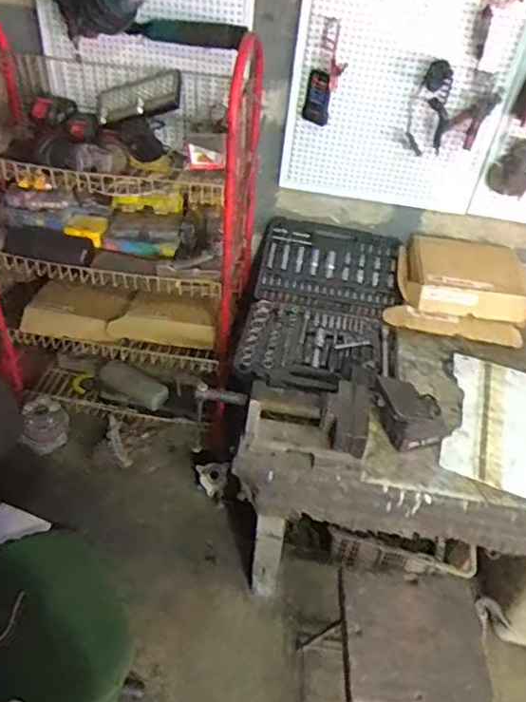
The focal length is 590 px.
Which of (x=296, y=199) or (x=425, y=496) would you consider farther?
(x=296, y=199)

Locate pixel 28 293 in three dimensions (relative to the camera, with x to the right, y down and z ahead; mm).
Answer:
(-572, -144, 1439)

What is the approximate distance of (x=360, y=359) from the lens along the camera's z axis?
1.396 meters

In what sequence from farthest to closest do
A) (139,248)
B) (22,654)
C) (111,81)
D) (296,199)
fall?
(296,199), (139,248), (111,81), (22,654)

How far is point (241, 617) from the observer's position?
146.8 centimetres

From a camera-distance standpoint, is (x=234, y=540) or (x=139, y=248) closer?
(x=139, y=248)

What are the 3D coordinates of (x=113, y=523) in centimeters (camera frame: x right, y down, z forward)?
(-41.8, 47.9, 169.5)

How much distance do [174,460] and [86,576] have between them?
52.6 centimetres

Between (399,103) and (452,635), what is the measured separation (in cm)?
109.1

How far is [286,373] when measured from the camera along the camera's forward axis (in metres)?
1.314

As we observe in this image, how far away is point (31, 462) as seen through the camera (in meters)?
1.687

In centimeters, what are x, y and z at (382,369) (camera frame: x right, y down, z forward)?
(28.0, 4.0, 138.7)

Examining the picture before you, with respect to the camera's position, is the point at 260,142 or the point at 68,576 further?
the point at 260,142

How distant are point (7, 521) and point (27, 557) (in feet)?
0.931

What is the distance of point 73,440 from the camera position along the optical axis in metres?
1.760

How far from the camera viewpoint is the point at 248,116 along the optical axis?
4.366 ft

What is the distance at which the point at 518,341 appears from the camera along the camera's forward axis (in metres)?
1.501

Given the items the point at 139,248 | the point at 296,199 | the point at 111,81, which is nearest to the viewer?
the point at 111,81

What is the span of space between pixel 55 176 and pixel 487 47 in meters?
0.964

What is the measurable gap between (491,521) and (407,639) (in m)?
0.306

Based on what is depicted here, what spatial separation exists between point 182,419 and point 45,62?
99.9 centimetres

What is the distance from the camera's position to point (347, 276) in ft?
5.177

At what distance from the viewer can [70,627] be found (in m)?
1.190
